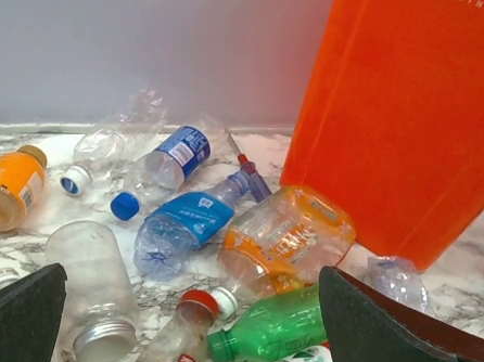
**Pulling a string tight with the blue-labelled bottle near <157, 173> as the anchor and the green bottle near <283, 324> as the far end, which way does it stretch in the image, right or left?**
Right.

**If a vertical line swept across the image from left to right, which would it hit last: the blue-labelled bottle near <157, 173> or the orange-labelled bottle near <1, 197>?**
The blue-labelled bottle.

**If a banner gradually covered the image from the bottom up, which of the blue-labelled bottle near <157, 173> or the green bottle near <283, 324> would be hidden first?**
The green bottle.

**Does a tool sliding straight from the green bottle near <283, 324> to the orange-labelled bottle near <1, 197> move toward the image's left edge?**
Yes.

